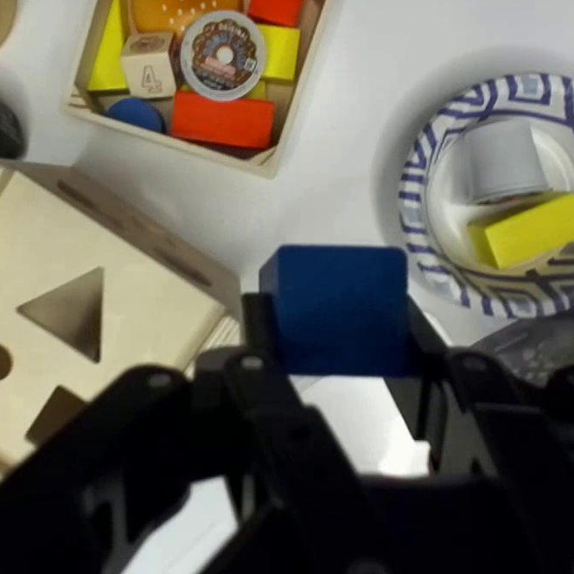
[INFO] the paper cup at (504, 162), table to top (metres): 0.05
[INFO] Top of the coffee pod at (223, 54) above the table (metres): 0.06
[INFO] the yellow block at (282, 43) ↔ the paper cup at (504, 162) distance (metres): 0.15
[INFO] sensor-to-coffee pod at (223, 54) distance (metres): 0.36
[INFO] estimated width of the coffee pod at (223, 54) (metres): 0.05
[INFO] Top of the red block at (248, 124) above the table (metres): 0.05
